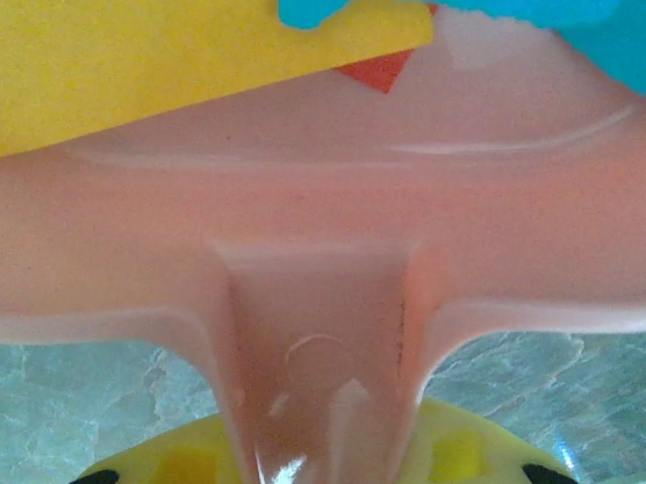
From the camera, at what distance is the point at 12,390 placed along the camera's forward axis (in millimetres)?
122

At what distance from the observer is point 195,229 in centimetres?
6.2

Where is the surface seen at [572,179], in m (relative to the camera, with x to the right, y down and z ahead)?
(0.037, -0.009, 0.069)

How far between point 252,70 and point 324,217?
0.02 meters

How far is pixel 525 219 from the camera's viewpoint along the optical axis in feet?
0.21

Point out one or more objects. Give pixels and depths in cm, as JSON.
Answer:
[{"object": "pink dustpan", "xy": [320, 232], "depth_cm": 6.2}, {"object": "paper scraps", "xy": [123, 47], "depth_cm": 5.7}]

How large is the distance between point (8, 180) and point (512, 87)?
77mm

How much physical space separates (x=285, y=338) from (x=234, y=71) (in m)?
0.04

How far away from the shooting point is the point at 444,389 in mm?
144

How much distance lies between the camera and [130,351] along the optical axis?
116 mm

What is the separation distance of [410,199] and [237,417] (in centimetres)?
4.0

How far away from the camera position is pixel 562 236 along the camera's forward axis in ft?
0.20

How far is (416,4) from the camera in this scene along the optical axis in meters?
0.06

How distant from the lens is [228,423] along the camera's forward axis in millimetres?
62

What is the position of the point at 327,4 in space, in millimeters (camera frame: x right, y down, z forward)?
(0, -29, 56)
